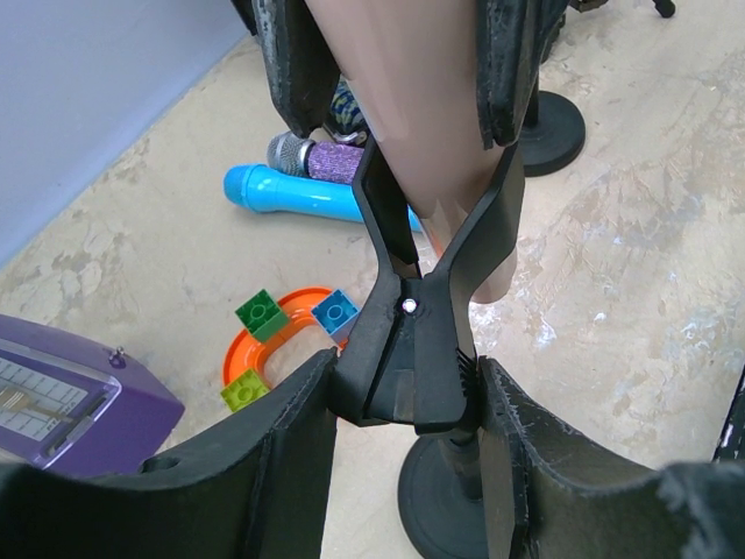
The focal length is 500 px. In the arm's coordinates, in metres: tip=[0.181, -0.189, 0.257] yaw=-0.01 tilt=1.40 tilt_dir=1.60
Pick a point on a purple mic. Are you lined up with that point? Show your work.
Purple mic: pixel (298, 156)
Where the gripper would land if lowered vertically: (408, 365)
Gap right in the image ≈ -0.166 m
Gap up in the image ≈ 0.317 m
Image right, in the arm's axes = (cos(yaw), sin(yaw)) = (cos(-0.01), sin(-0.01)) = (1.000, -0.010)
Image up, in the arm's axes = (-sin(yaw), cos(yaw)) = (0.010, 1.000)
Move = gap right * image right + gap up * image up = -0.166 * (1.000, -0.010) + 0.317 * (0.010, 1.000) = (-0.163, 0.319) m
New position = tip + move = (0.181, -0.189) + (-0.163, 0.319) = (0.018, 0.130) m
Length of the move = sqrt((-0.163)^2 + 0.319^2) = 0.358 m
Lined up (within 0.02 m)? 0.358 >= 0.02, so no
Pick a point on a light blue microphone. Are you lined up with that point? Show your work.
Light blue microphone: pixel (264, 191)
Where the gripper would land if lowered vertically: (408, 365)
Gap right in the image ≈ -0.198 m
Gap up in the image ≈ 0.278 m
Image right, in the arm's axes = (cos(yaw), sin(yaw)) = (cos(-0.01), sin(-0.01)) = (1.000, -0.010)
Image up, in the arm's axes = (-sin(yaw), cos(yaw)) = (0.010, 1.000)
Move = gap right * image right + gap up * image up = -0.198 * (1.000, -0.010) + 0.278 * (0.010, 1.000) = (-0.195, 0.280) m
New position = tip + move = (0.181, -0.189) + (-0.195, 0.280) = (-0.014, 0.091) m
Length of the move = sqrt((-0.195)^2 + 0.280^2) = 0.341 m
Lined up (within 0.02 m)? 0.341 >= 0.02, so no
